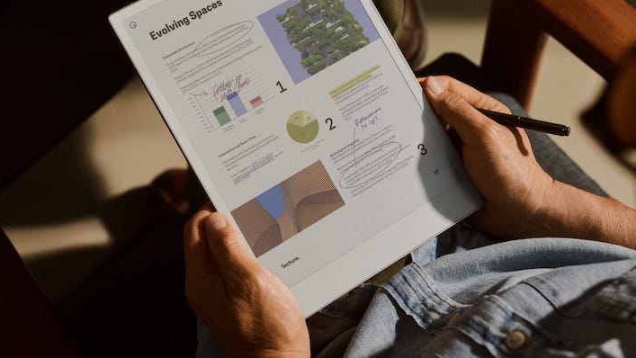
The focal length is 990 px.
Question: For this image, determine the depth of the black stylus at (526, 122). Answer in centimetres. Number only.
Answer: 77.9

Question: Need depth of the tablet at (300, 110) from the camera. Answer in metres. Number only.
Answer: 0.764

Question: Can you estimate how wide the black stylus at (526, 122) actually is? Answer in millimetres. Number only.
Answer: 9

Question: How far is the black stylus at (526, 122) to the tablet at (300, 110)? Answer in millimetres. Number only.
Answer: 180

